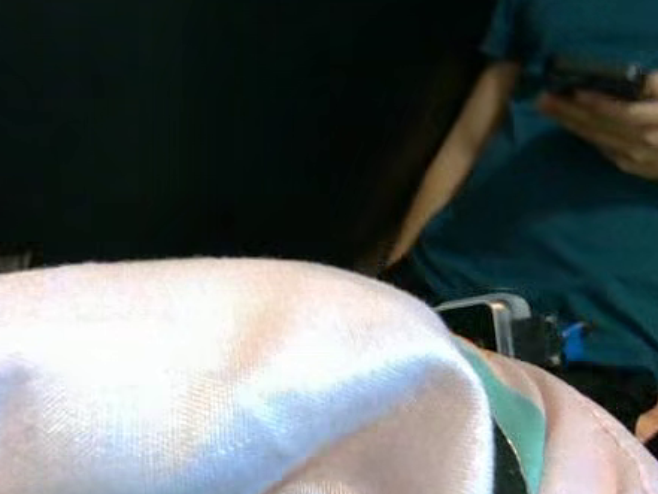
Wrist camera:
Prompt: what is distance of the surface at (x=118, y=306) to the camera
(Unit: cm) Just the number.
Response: 7.0

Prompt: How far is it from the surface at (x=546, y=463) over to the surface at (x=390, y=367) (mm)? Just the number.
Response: 48

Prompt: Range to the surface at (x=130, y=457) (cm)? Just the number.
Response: 6.5

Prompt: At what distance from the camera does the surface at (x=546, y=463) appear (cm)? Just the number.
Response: 10.2

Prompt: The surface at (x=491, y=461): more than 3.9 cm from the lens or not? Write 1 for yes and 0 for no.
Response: 1

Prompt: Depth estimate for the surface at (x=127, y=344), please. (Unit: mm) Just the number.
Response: 68

